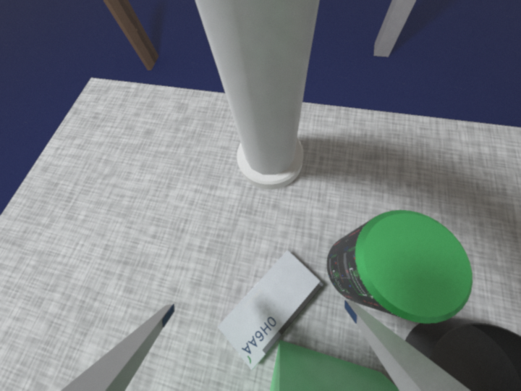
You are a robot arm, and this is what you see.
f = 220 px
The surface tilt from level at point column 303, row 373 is 90 deg.
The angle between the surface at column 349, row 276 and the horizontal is 90 deg.
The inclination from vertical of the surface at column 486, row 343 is 90 deg.
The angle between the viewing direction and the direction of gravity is 21 deg.
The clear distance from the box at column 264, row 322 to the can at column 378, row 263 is 0.011 m.
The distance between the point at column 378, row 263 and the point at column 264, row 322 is 0.133 m.
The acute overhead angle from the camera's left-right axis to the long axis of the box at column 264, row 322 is 45 deg.
